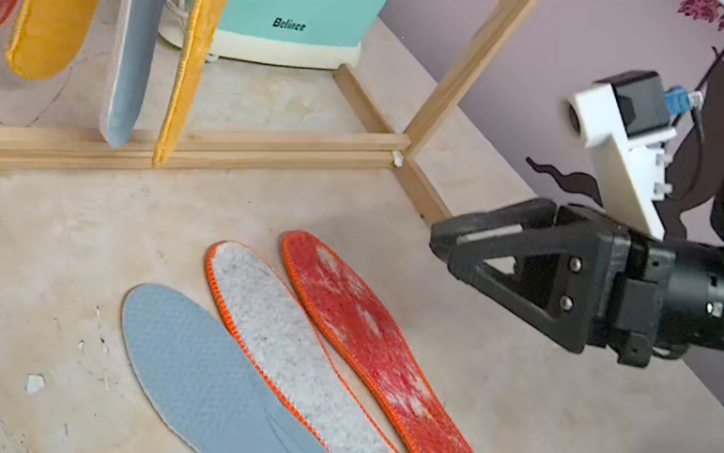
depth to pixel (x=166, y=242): 490 millimeters.
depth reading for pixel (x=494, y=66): 979 millimeters.
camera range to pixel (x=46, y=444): 350 millimeters.
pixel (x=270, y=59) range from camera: 724 millimeters.
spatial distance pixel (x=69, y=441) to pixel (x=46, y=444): 14 millimeters.
